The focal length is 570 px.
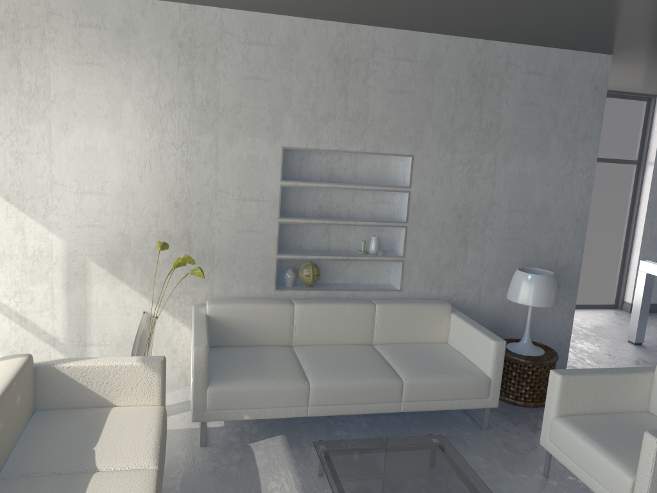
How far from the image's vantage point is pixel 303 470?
301 cm

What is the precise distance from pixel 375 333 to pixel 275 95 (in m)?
1.74

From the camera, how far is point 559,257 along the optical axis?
175 inches

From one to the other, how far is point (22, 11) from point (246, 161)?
1539 millimetres

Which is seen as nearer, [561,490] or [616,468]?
[616,468]

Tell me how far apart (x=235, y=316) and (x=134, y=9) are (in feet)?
6.50

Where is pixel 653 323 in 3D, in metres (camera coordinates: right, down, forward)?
(3.61, 0.85, 6.33)

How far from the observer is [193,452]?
10.2 ft

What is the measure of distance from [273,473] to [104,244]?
179cm

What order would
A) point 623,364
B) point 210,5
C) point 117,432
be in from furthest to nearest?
point 623,364, point 210,5, point 117,432

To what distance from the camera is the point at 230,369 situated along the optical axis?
332 centimetres

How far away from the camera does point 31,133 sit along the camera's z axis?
11.2 feet

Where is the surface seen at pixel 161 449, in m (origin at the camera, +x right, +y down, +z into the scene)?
(-0.72, 0.88, 2.47)

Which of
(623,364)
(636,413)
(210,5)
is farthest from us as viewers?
(623,364)

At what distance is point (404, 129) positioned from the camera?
13.0ft

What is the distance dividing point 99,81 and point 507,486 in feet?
10.8

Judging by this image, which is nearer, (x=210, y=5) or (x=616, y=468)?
(x=616, y=468)

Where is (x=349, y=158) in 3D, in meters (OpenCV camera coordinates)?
(0.16, -0.64, 4.13)

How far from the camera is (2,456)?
224 cm

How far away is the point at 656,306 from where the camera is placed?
6.76 metres

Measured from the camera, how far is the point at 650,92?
6.21 metres

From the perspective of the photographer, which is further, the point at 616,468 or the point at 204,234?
the point at 204,234

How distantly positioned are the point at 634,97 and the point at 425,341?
14.1 feet
